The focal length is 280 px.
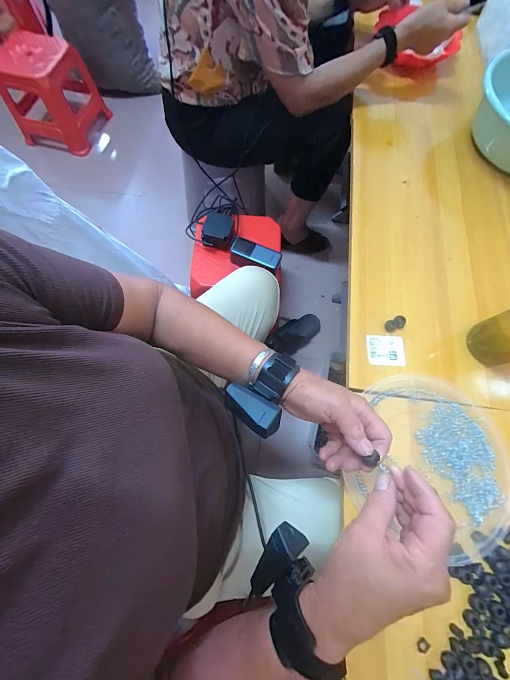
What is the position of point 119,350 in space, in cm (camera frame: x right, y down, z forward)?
(-11.7, 0.9, 23.5)

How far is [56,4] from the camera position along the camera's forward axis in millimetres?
988

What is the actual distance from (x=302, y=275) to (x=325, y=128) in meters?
0.47

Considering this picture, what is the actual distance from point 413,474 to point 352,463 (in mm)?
73

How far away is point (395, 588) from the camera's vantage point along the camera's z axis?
0.20 metres

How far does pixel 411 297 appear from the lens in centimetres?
53.9

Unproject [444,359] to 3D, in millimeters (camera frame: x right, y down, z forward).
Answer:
(344, 36, 528)

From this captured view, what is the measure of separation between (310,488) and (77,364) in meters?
0.46

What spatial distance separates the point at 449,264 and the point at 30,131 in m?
1.48

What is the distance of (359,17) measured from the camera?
75.0 cm

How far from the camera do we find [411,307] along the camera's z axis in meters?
0.54

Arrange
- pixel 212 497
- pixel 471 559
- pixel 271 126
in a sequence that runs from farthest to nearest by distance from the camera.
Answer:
pixel 271 126 > pixel 471 559 > pixel 212 497

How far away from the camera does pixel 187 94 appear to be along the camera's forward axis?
618 mm

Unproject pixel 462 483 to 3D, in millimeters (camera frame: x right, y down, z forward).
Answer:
(284, 198, 402)

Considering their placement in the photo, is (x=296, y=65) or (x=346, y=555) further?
(x=296, y=65)

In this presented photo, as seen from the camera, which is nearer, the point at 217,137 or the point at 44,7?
the point at 217,137

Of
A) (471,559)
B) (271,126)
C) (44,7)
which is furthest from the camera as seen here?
(44,7)

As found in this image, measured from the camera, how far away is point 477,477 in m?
0.41

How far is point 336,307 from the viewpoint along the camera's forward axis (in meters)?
1.03

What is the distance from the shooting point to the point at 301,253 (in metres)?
1.11

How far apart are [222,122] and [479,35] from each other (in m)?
0.69

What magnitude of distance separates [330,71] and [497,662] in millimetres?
978

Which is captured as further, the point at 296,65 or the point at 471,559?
the point at 296,65
